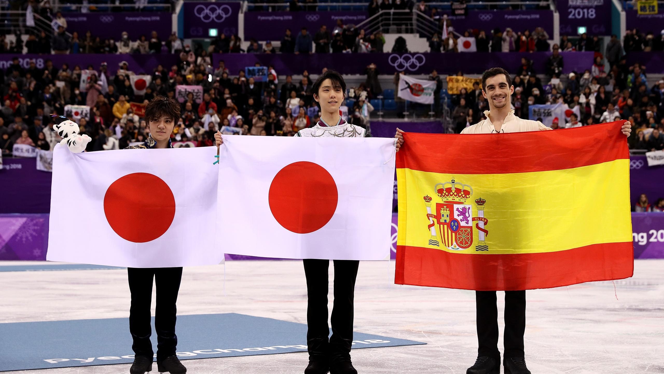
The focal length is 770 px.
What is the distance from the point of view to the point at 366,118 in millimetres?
21234

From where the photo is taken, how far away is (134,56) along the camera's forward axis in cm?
2431

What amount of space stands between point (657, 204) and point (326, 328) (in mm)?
15884

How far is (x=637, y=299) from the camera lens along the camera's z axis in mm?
9852

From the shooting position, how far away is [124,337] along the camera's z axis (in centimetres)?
687

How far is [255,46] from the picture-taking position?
25.1 m

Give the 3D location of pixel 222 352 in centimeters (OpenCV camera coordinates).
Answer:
(-87, 133, 616)

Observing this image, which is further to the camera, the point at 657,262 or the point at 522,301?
the point at 657,262

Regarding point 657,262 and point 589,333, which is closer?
point 589,333

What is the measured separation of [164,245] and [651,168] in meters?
16.6

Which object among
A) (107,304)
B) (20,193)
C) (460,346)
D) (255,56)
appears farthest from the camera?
(255,56)

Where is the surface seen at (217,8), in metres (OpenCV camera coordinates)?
(-4.08, -6.35, 27.48)

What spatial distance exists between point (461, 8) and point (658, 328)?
21.1 meters

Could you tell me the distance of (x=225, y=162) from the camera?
5746 mm

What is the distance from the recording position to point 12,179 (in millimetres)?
19109

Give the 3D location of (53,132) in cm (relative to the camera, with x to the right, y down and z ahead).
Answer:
(-717, -140, 1984)

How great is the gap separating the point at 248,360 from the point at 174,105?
2006 millimetres

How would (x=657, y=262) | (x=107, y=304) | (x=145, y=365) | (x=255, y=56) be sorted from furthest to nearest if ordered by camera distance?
(x=255, y=56)
(x=657, y=262)
(x=107, y=304)
(x=145, y=365)

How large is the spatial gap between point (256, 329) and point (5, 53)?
68.7 ft

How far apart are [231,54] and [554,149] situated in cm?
1972

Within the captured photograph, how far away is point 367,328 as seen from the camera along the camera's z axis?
7.52 metres

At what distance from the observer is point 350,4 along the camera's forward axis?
91.4ft
